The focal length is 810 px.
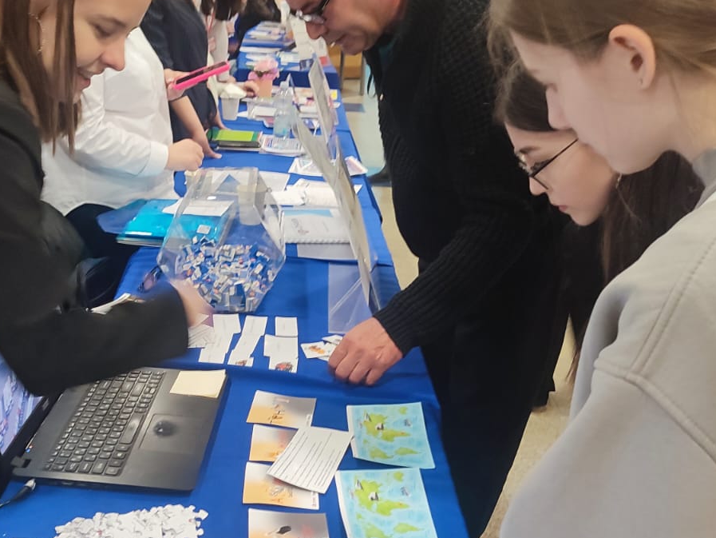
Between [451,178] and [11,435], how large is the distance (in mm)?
904

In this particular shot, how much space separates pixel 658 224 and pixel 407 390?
24.1 inches

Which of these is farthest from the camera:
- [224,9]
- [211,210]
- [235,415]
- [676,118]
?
[224,9]

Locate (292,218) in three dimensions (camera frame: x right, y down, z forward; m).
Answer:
(-0.18, -0.13, 2.19)

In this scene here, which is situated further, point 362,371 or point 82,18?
point 362,371

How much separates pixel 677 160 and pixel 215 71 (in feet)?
5.78

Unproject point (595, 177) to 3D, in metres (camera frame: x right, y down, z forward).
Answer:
(0.31, -0.12, 1.09)

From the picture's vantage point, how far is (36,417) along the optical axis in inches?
47.0

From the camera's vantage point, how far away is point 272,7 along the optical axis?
20.9 ft

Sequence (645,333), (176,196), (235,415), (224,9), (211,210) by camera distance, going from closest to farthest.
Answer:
(645,333) < (235,415) < (211,210) < (176,196) < (224,9)

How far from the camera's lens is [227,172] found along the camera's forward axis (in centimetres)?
230

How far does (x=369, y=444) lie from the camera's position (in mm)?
1232

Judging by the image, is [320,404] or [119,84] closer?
[320,404]

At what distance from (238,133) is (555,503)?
2.70 metres

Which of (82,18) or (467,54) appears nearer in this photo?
(82,18)

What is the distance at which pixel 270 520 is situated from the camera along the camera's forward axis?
1048 mm

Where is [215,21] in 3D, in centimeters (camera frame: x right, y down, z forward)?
(-79, -136, 450)

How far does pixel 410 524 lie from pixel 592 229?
68 cm

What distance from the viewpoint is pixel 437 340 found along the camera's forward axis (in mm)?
1858

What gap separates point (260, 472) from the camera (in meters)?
1.14

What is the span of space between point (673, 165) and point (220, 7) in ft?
14.2

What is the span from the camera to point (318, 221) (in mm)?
2188

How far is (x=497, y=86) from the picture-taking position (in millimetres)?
1347
